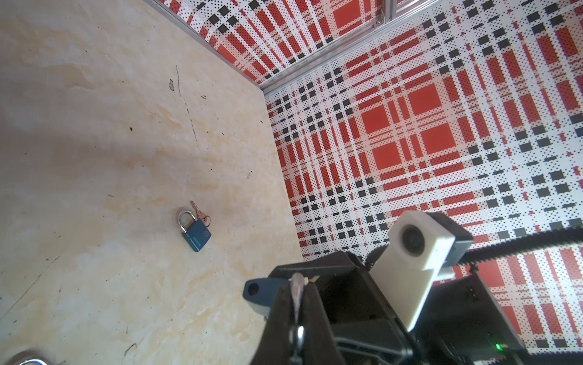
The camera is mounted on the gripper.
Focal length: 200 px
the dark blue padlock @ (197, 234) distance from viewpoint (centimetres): 32.7
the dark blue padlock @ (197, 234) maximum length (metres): 0.061
